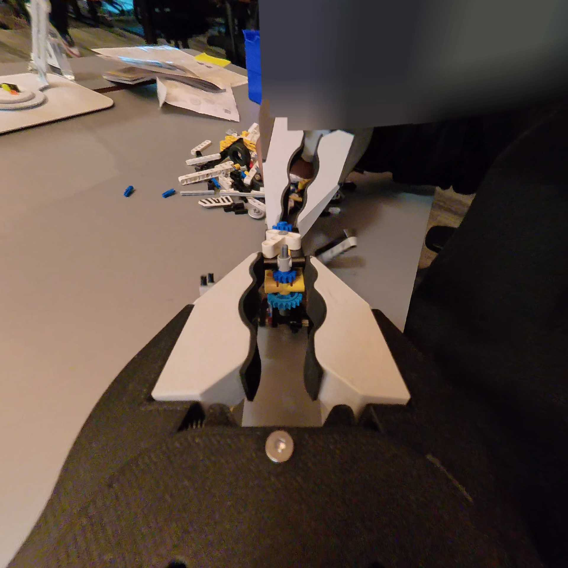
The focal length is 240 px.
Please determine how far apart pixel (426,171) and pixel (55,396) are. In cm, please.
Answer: 43.9 centimetres
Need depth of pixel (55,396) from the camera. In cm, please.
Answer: 14.6 centimetres
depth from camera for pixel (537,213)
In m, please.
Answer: 0.181 metres
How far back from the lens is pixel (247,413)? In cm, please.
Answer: 15.9 centimetres
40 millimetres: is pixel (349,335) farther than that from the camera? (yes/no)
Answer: Yes
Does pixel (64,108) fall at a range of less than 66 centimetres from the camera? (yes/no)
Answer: Yes
